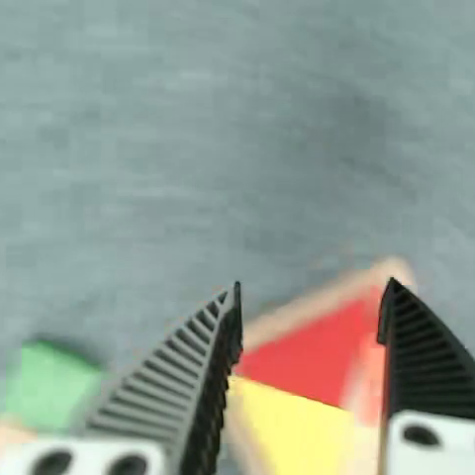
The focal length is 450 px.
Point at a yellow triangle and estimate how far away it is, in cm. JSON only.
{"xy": [301, 434], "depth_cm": 22.2}
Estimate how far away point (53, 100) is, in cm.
19.7
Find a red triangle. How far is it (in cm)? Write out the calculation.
Pixel: (307, 363)
Edges: (305, 325), (342, 396)
Size in pixels = sqrt((342 - 305)^2 + (396 - 325)^2) = 80 px
Real size: about 4.1 cm
Distance from the camera = focal length * real size / size in pixels = 450 * 4.1 / 80 = 23.1 cm
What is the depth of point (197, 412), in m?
0.083
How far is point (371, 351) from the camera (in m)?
0.220
